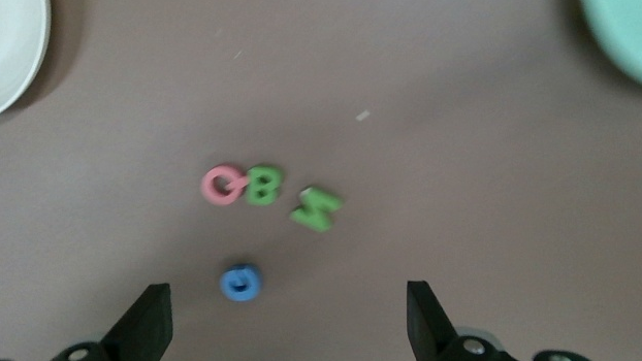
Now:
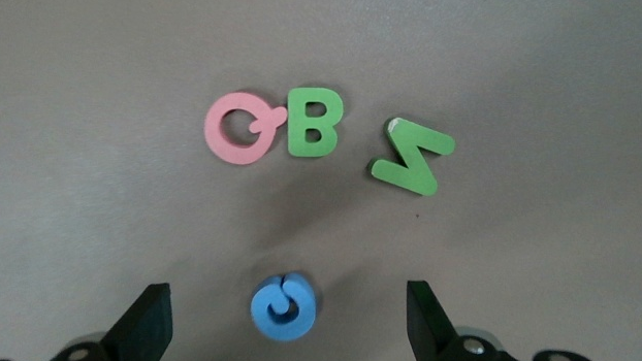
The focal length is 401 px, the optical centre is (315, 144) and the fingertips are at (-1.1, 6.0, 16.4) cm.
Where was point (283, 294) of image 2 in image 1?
[241, 275]
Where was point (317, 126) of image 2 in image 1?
[264, 189]
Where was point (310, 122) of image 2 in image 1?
[260, 186]
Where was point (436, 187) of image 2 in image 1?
[327, 227]
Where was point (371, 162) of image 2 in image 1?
[292, 210]
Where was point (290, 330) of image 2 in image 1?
[243, 295]
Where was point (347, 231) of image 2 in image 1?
[278, 245]
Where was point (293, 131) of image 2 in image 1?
[250, 190]
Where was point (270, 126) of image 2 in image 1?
[238, 186]
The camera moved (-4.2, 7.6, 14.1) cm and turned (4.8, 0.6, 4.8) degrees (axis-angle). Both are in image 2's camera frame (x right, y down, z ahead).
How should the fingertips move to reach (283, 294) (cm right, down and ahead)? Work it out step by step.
In image 1: (241, 275)
Lens distortion: small
Corrected for the turn = (241, 275) rotated by (-4.8, -0.6, -4.8) degrees = (247, 320)
Parallax in x = 247 - 283 = -36 px
Pixels from centre = 247 - 315 = -68 px
Depth = (focal length * move right - pixels from centre * move ahead) / parallax = (401 * (-4.2) - (-68) * 14.1) / (-36) = (-1684.2 - (-958.8)) / (-36) = -725.4 / (-36) = 20.1 cm
Right of the camera = (x - centre x) * depth / focal length = (283 - 315) * 20.1 / 401 = -1.6 cm
Down from the camera = (y - centre y) * depth / focal length = (294 - 144) * 20.1 / 401 = 7.5 cm
From the fingertips = (right, down, depth) - fingertips = (-1.6, 7.5, 20.1) - (-1.1, 6.0, 16.4) = (-0.5, 1.5, 3.7) cm
If I closed now, would that point be between the fingertips? no
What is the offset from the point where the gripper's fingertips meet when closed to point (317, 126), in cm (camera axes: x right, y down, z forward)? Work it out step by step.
In image 1: (264, 189)
Lens distortion: small
Corrected for the turn = (264, 189) rotated by (-4.8, -0.6, -4.8) degrees = (264, 228)
Parallax in y = 228 - 126 = 102 px
Pixels from centre = 228 - 144 = 84 px
Depth = (focal length * move down - pixels from centre * move ahead) / parallax = (401 * 7.6 - 84 * 14.1) / 102 = (3047.6 - 1184.4) / 102 = 1863.2 / 102 = 18.3 cm
Right of the camera = (x - centre x) * depth / focal length = (317 - 315) * 18.3 / 401 = 0.1 cm
Down from the camera = (y - centre y) * depth / focal length = (126 - 144) * 18.3 / 401 = -0.8 cm
From the fingertips = (right, down, depth) - fingertips = (0.1, -0.8, 18.3) - (-1.1, 6.0, 16.4) = (1.2, -6.8, 1.9) cm
If I closed now, would that point be between the fingertips? no
